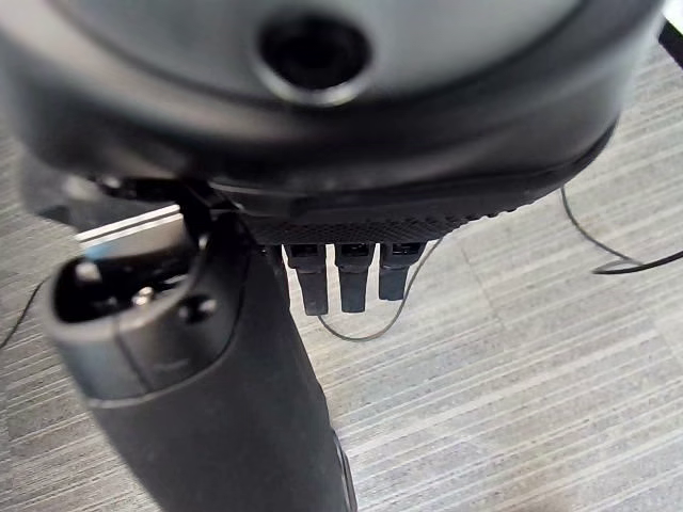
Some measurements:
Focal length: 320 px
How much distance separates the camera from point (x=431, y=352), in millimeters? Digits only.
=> 630
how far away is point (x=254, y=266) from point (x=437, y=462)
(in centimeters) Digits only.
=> 66.0
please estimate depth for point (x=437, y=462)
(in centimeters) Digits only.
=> 58.7
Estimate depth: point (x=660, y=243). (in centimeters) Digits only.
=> 58.7
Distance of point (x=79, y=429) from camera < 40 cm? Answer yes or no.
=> no
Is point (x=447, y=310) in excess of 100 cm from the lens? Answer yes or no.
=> no
